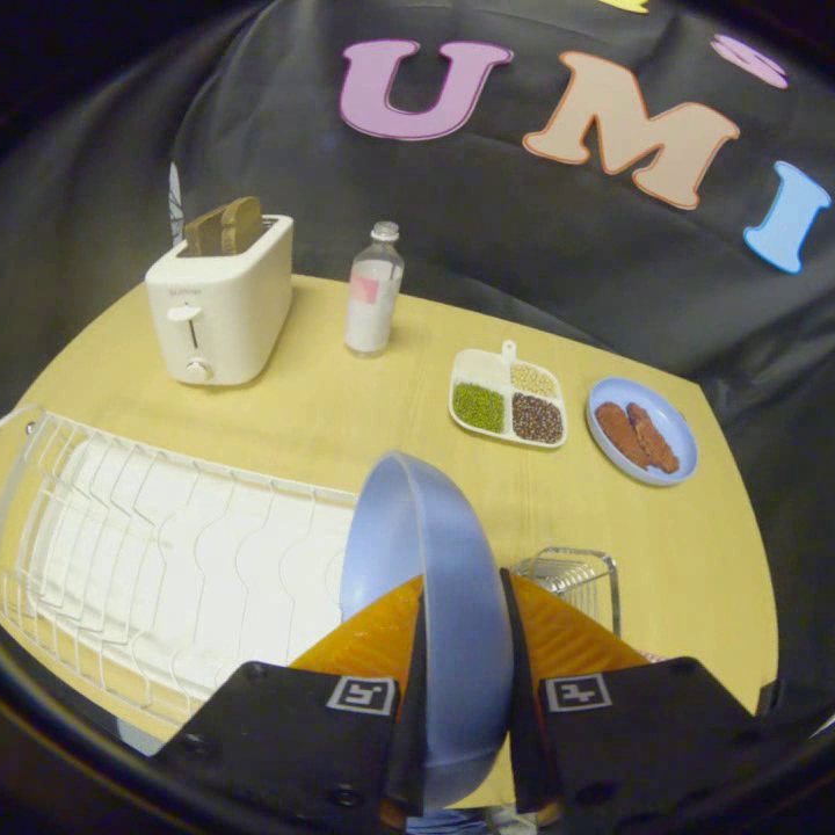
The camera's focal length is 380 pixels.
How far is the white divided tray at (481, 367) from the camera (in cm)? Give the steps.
True span ≈ 15.4 cm
Edges: (451, 379), (563, 401)
Span in pixels = sqrt((563 - 451)^2 + (401 - 379)^2) = 114 px
Depth = focal length * true span / span in pixels = 380 * 15.4 / 114 = 51.3 cm
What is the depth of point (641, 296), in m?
0.679
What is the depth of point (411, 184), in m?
0.558
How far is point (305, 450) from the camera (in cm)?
36.1
